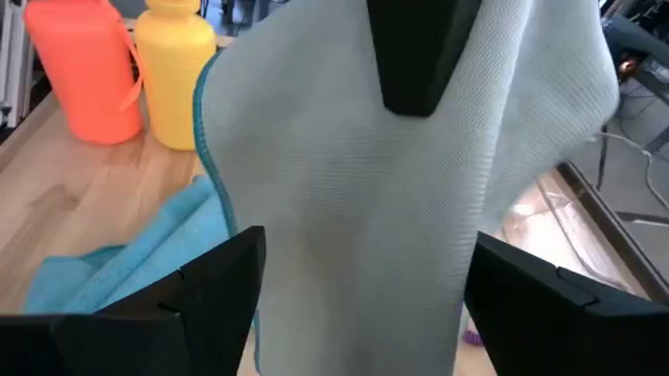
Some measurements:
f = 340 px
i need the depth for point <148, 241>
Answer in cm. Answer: 26.4 centimetres
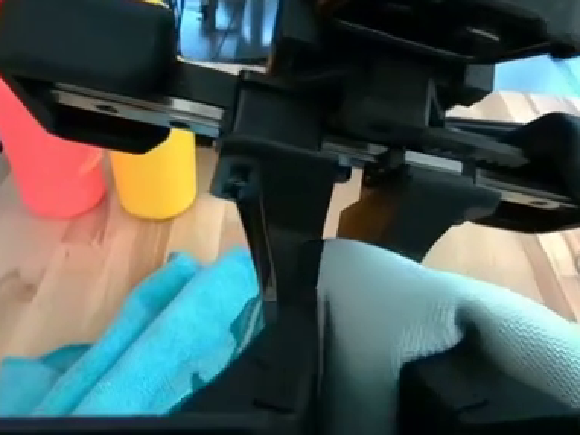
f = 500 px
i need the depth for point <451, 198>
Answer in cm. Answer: 13.4 centimetres
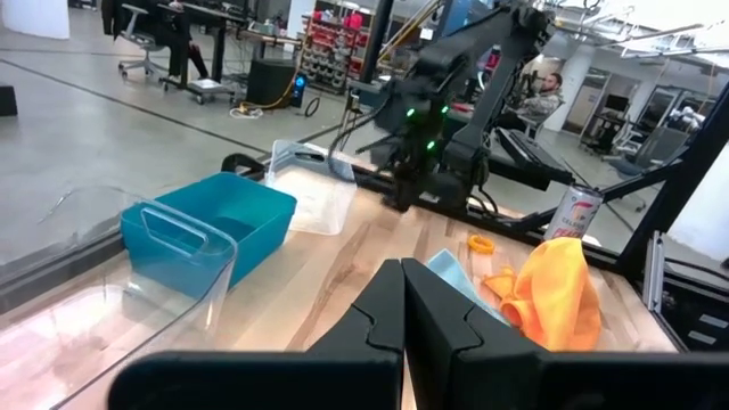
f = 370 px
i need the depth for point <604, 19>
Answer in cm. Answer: 428.3 centimetres
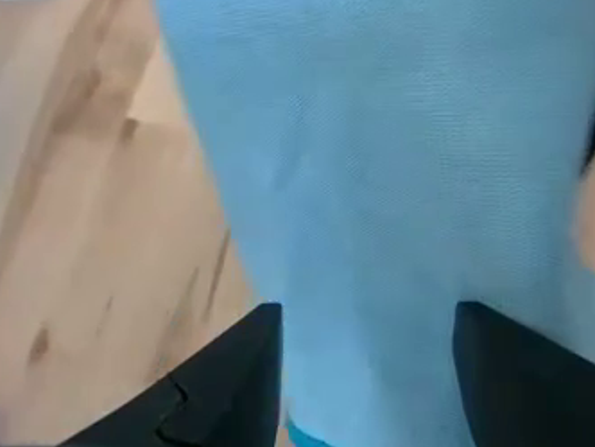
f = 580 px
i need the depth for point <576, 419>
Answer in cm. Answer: 6.6 centimetres
